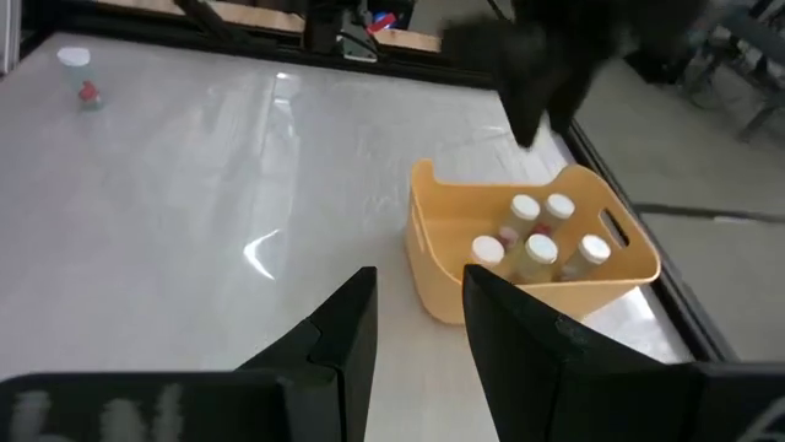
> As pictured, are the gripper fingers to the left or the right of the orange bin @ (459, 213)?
left
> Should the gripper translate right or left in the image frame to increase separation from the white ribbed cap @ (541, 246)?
left
